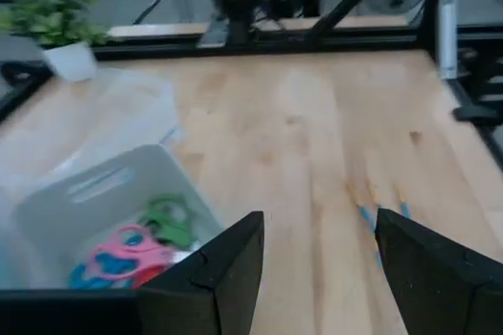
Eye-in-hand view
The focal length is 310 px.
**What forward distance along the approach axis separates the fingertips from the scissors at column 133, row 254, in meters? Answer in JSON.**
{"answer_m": 0.151}

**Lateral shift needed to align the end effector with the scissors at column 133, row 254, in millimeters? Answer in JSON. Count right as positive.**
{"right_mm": -159}

